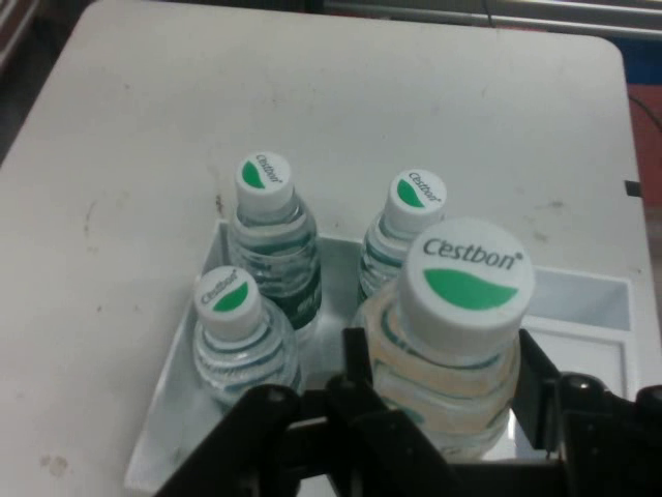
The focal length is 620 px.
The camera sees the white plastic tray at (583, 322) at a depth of 47 centimetres.
